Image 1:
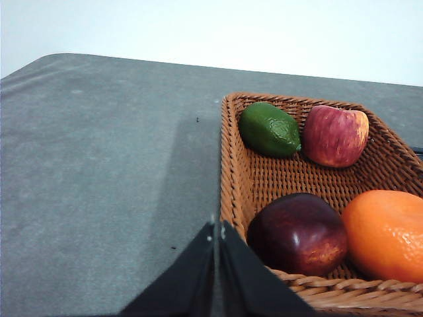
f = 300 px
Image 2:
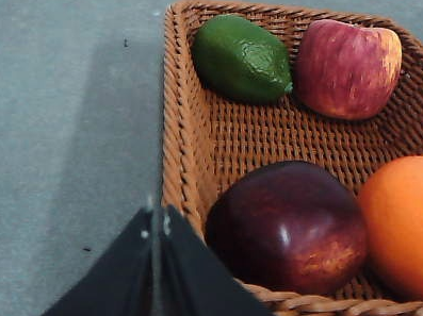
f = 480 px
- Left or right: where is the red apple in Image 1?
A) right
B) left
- A
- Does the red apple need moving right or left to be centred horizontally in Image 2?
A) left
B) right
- A
